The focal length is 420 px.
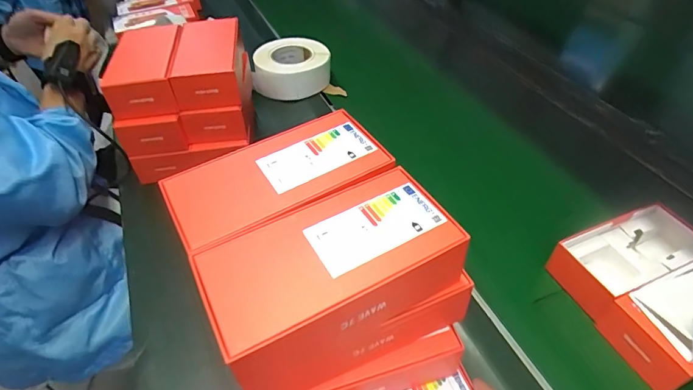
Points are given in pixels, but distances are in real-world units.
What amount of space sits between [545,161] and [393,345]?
1.030m

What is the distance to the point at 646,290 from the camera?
18.37 inches

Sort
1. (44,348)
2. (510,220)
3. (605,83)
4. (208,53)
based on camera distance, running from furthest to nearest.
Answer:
1. (605,83)
2. (510,220)
3. (208,53)
4. (44,348)

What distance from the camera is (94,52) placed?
681 mm

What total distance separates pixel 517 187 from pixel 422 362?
97.5 centimetres

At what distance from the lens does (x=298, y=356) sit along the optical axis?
1.066ft

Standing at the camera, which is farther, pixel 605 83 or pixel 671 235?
pixel 605 83

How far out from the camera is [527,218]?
3.865ft

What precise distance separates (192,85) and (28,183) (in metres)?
0.234

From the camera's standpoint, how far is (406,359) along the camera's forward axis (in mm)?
357

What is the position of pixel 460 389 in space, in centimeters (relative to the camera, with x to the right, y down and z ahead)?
(10.6, 18.0, 39.3)

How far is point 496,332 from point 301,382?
9.13 inches

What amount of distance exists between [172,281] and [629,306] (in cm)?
55.3

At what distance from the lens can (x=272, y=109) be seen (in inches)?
31.33

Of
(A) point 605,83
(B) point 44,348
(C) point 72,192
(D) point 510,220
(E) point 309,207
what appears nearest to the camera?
(E) point 309,207

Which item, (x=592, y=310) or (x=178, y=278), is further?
(x=178, y=278)

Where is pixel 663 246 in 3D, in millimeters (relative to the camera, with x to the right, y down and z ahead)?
(432, 70, 578)

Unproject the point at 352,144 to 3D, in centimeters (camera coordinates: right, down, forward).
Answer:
(0.5, -4.5, 37.9)

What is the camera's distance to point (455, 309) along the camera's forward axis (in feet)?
1.162

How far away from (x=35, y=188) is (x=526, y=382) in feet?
2.019

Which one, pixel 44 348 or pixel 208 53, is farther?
pixel 208 53

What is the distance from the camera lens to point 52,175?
0.538 meters

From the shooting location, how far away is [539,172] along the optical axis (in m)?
1.213
